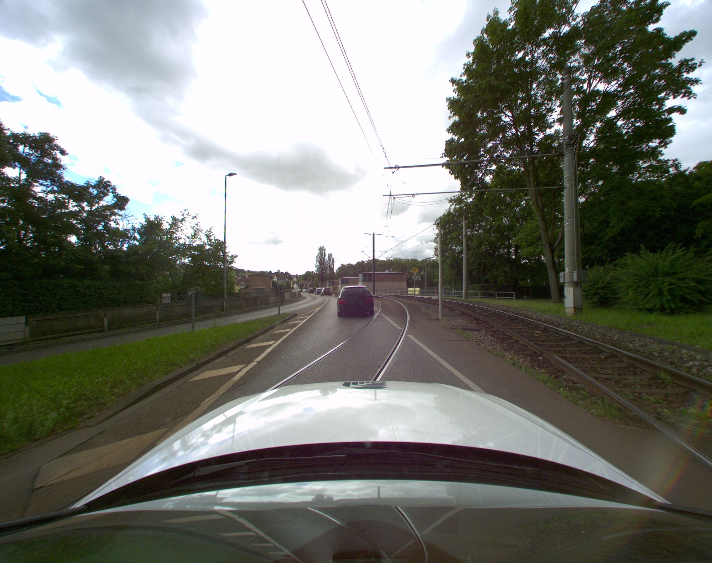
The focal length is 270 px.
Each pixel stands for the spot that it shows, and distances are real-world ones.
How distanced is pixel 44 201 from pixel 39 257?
7.74ft

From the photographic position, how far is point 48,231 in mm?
10595

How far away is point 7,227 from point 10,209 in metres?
0.95

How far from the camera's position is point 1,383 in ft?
12.8

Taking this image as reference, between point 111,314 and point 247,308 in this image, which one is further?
point 247,308

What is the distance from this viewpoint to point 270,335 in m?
8.93

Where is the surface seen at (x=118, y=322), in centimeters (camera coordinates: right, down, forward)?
(-1032, 179, 1132)

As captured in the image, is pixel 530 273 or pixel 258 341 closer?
pixel 258 341

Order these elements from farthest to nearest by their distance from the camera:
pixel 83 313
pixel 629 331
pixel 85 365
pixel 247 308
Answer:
pixel 247 308 > pixel 83 313 > pixel 629 331 > pixel 85 365

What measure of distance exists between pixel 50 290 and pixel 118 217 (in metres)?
4.31

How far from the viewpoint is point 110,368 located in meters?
4.46

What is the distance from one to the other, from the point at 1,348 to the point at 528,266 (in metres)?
41.7

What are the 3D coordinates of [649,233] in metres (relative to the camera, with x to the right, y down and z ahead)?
(17.06, -2.71, 15.77)

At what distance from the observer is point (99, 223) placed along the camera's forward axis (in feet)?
41.4

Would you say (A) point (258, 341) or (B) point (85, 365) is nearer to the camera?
(B) point (85, 365)

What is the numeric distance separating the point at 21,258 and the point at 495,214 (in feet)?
78.8

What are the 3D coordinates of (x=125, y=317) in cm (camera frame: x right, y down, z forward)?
(-1025, 160, 1158)

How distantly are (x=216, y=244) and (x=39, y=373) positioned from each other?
16253 millimetres

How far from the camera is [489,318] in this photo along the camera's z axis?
11.8 meters

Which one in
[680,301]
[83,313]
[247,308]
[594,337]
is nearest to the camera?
[594,337]

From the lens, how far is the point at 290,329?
10118 millimetres

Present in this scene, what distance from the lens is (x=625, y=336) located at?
7.28 m

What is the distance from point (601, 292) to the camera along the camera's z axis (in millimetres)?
12499
